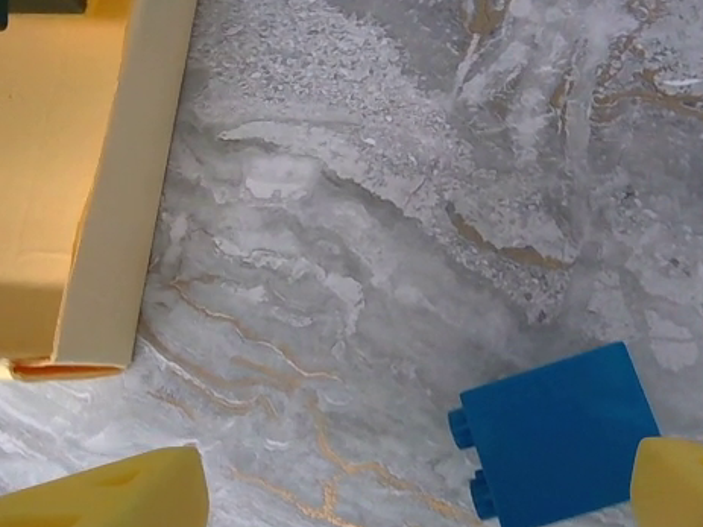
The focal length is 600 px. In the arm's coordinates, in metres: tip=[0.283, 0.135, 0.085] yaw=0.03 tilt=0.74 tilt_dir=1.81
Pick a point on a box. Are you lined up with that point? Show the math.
Box: at (50, 110)
Going straight down, the gripper lands at: (454, 454)
Error right in the picture ≈ -0.144 m
Error up in the picture ≈ 0.116 m
Picture right, in the arm's axes = (cos(yaw), sin(yaw)) = (cos(0.03), sin(0.03)) = (1.000, 0.030)
Picture up, in the arm's axes = (-sin(yaw), cos(yaw)) = (-0.030, 1.000)
Move = error right · picture right + error up · picture up = -0.144 · (1.000, 0.030) + 0.116 · (-0.030, 1.000) = (-0.147, 0.112) m
Target = tip + move = (0.283, 0.135) + (-0.147, 0.112) = (0.136, 0.247) m
Length of the move = √((-0.147)² + 0.112²) = 0.185 m
Lined up (within 0.02 m)? 0.185 ≥ 0.02, so no
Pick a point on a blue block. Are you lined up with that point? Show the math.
Blue block: at (556, 432)
Going straight down, the gripper lands at: (454, 454)
Error right in the picture ≈ 0.022 m
Error up in the picture ≈ 0.005 m
Picture right, in the arm's axes = (cos(yaw), sin(yaw)) = (cos(0.03), sin(0.03)) = (1.000, 0.030)
Picture up, in the arm's axes = (-sin(yaw), cos(yaw)) = (-0.030, 1.000)
Move = error right · picture right + error up · picture up = 0.022 · (1.000, 0.030) + 0.005 · (-0.030, 1.000) = (0.022, 0.006) m
Target = tip + move = (0.283, 0.135) + (0.022, 0.006) = (0.305, 0.141) m
Length of the move = √(0.022² + 0.006²) = 0.023 m
Lined up (within 0.02 m)? 0.023 ≥ 0.02, so no
